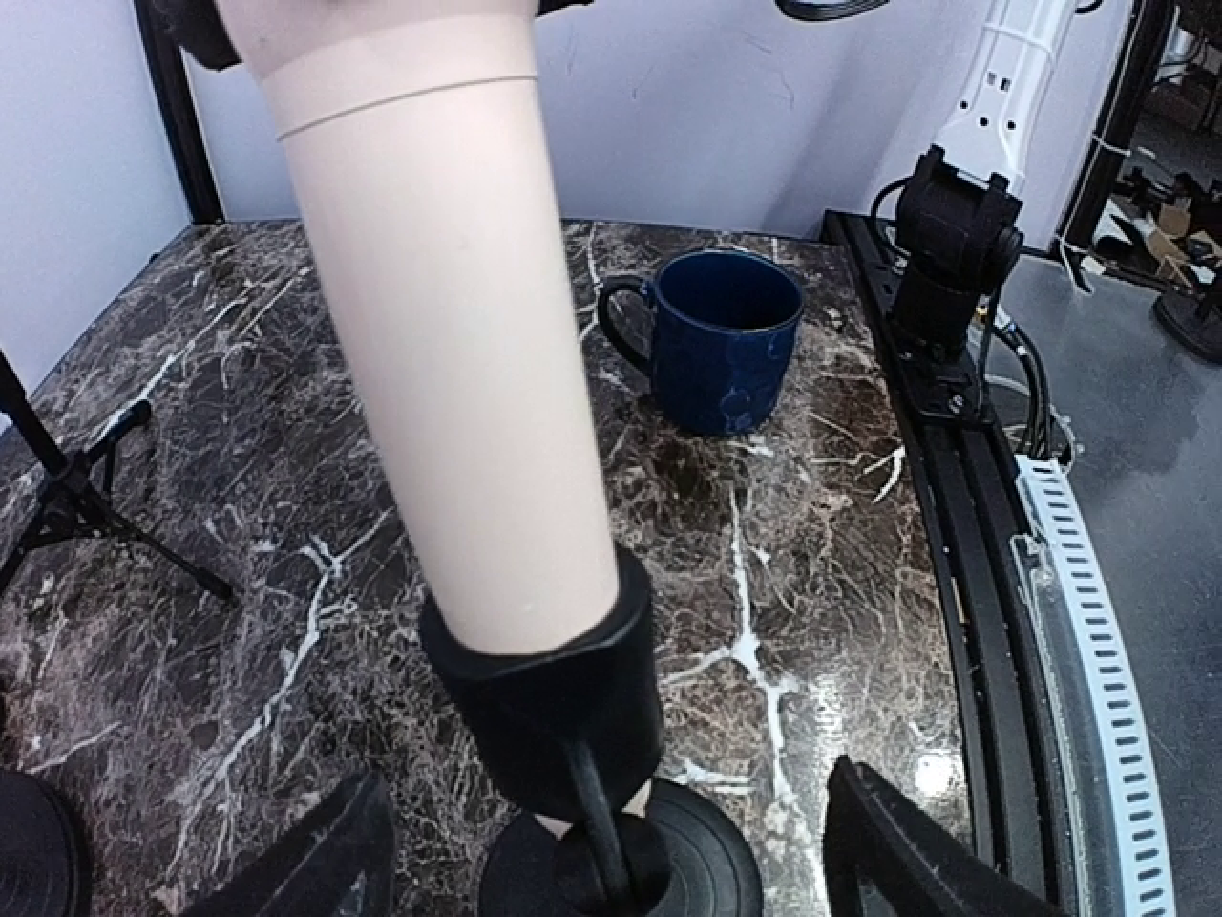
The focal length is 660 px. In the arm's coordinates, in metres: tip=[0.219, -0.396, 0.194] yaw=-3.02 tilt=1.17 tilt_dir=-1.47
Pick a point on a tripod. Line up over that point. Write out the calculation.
Tripod: at (73, 511)
Where the gripper would land: (607, 832)
Gap right in the image ≈ -0.291 m
Gap up in the image ≈ 0.152 m
Image right, in the arm's axes = (cos(yaw), sin(yaw)) = (cos(-3.02), sin(-3.02)) = (-0.993, -0.121)
Image up, in the arm's axes = (-sin(yaw), cos(yaw)) = (0.121, -0.993)
Move = gap right * image right + gap up * image up = -0.291 * (-0.993, -0.121) + 0.152 * (0.121, -0.993) = (0.307, -0.116) m
New position = tip + move = (0.219, -0.396) + (0.307, -0.116) = (0.526, -0.512) m
Distance to move = sqrt(0.307^2 + (-0.116)^2) = 0.328 m
Lined up before moving (within 0.02 m)? 0.328 >= 0.02, so no
